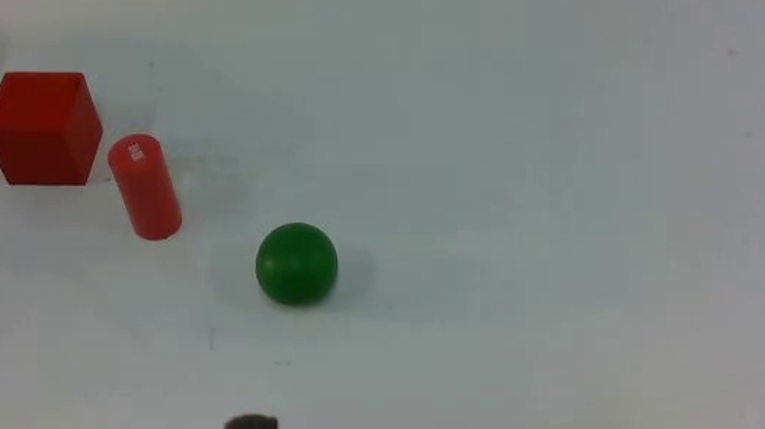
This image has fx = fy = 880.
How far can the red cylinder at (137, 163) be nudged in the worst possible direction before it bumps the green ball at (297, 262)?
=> 66 millimetres
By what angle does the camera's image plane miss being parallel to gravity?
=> 49°
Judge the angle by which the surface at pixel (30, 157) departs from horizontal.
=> 87°
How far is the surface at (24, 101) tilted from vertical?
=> 88°
